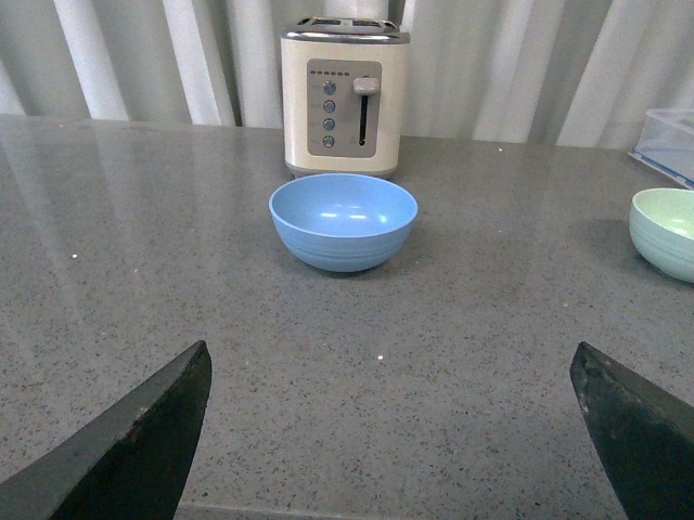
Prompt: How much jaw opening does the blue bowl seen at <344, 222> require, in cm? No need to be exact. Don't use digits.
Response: twelve centimetres

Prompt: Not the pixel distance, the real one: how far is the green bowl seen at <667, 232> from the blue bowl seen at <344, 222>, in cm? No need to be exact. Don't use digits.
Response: thirty centimetres

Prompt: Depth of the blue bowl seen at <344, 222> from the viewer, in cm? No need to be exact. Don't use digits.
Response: forty-six centimetres

